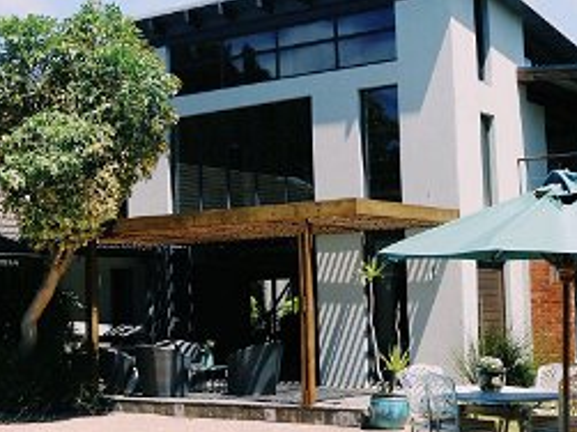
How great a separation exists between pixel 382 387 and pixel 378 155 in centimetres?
496

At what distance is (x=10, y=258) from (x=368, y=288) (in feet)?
22.6

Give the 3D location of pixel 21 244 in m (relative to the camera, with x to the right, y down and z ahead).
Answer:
(-5.06, 0.55, 18.83)

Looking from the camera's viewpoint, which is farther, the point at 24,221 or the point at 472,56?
the point at 472,56

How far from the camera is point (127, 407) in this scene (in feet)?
58.2

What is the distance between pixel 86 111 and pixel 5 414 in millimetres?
5249

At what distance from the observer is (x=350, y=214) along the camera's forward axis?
15.3 meters

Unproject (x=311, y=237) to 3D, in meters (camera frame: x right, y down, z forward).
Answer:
(0.35, 0.35, 16.29)

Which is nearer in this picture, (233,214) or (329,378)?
(233,214)

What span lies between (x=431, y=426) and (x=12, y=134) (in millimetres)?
8504

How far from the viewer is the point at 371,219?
16219 millimetres

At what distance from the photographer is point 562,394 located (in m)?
9.32

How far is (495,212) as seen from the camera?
9.30m

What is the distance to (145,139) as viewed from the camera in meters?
16.7

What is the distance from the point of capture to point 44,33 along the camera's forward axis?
16.1m

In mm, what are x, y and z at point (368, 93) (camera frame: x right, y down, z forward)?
(1569, -2437, 20314)

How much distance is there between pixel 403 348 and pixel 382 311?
0.79 meters

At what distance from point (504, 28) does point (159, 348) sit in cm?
1003

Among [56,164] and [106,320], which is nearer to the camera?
[56,164]

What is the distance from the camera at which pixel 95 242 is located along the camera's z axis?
57.6 ft

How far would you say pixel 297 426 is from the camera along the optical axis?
1567cm
